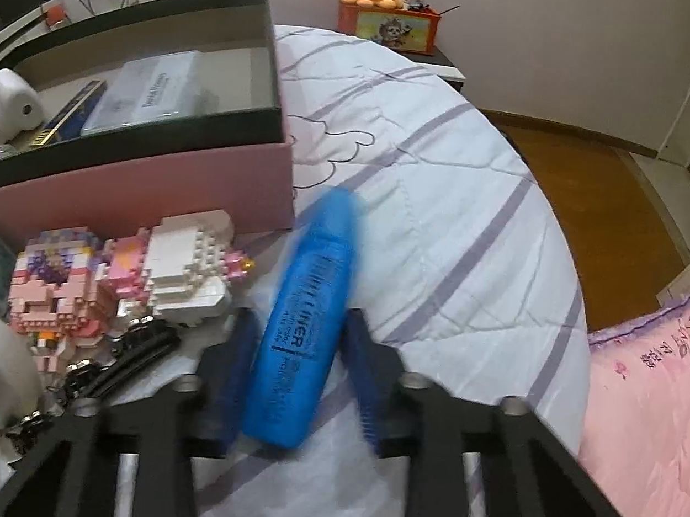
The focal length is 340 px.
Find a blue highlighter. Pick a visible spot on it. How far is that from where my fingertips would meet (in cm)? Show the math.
Where the fingertips would meet: at (300, 328), depth ≈ 12.9 cm
Blue highlighter: at (299, 343), depth ≈ 10.3 cm
Forward = object depth − fingertip depth = 10.3 − 12.9 = -2.6 cm
Right of the fingertips ≈ -0.1 cm
Down from the fingertips ≈ -0.2 cm
Total distance = √(forward² + right² + down²) = √((-2.6)² + (-0.1)² + (-0.2)²) = 2.6 cm
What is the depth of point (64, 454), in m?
0.051
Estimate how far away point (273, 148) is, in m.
0.116
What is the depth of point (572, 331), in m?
0.112
